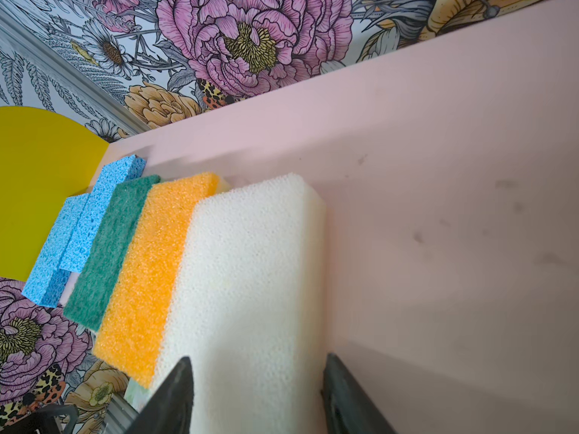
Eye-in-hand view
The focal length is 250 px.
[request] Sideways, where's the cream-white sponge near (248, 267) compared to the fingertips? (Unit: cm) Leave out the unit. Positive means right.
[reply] -0.3
